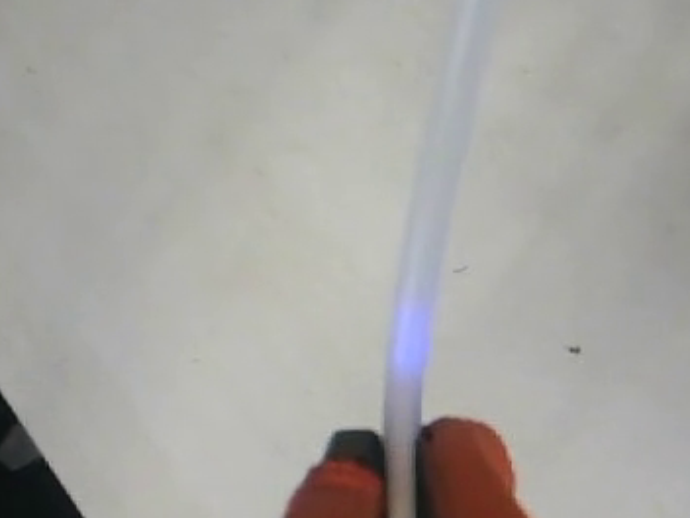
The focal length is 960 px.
| farther from lens, the point at (438,507) or the point at (191,322) | The point at (191,322). |
| the point at (500,12) distance from lens | 28 cm. |
| larger camera distance the point at (177,469) or the point at (569,466) | The point at (177,469). |
| the point at (347,67) distance from lens | 31 cm. |
| the point at (57,340) range from camera | 37 cm. |
| range the point at (177,469) to the point at (500,12) | 19 cm. |
